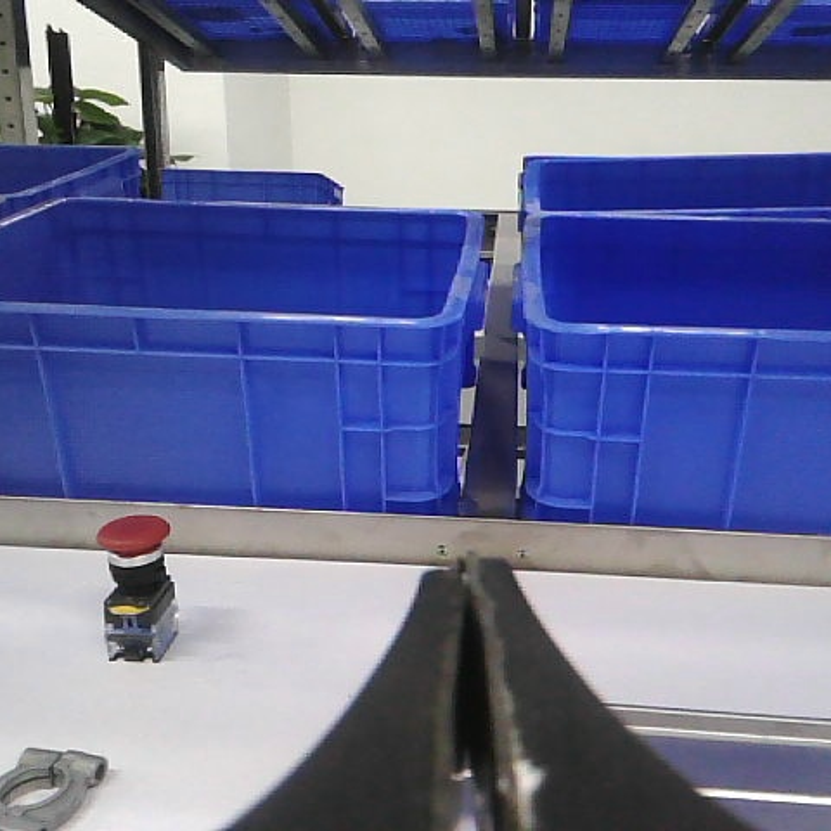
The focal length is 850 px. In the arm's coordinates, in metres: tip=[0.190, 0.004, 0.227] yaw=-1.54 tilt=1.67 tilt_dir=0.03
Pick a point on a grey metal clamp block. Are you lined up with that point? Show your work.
Grey metal clamp block: pixel (70, 771)
Spot straight below the gripper: below the image
Offset right in the image ≈ -0.182 m
Offset up in the image ≈ 0.226 m
Image right, in the arm's axes = (cos(yaw), sin(yaw)) = (cos(-1.54), sin(-1.54)) = (0.031, -1.000)
Image up, in the arm's axes = (-sin(yaw), cos(yaw)) = (1.000, 0.031)
Move = offset right × image right + offset up × image up = -0.182 × (0.031, -1.000) + 0.226 × (1.000, 0.031) = (0.220, 0.189) m
Target = tip + move = (0.190, 0.004) + (0.220, 0.189) = (0.410, 0.193) m
Length of the move = √(0.220² + 0.189²) = 0.290 m
Lined up (within 0.02 m)? 0.290 ≥ 0.02, so no
